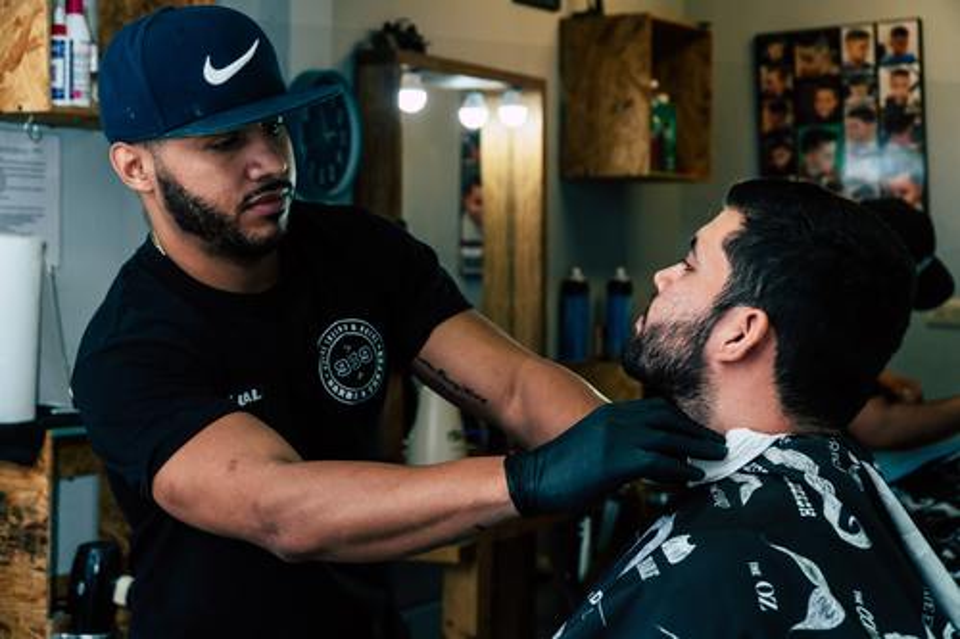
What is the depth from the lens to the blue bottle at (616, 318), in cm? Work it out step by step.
Opposite edges: (622, 265), (615, 359)
Actual size across the view ≈ 34.7 cm
Size in the image = √((622 - 615)² + (359 - 265)²) = 94 px
Focal length ≈ 1360 px
Distance from the camera = focal length × actual size / size in the image = 1360 × 34.7 / 94 = 502.0 cm
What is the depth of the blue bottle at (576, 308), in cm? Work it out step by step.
Opposite edges: (574, 266), (574, 363)
Actual size across the view ≈ 34.4 cm
Size in the image = 363 - 266 = 97 px
Distance from the camera = focal length × actual size / size in the image = 1360 × 34.4 / 97 = 482.3 cm
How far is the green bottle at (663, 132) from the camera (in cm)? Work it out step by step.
Opposite edges: (663, 91), (663, 173)
Actual size across the view ≈ 29.7 cm
Size in the image = 173 - 91 = 82 px
Distance from the camera = focal length × actual size / size in the image = 1360 × 29.7 / 82 = 492.6 cm
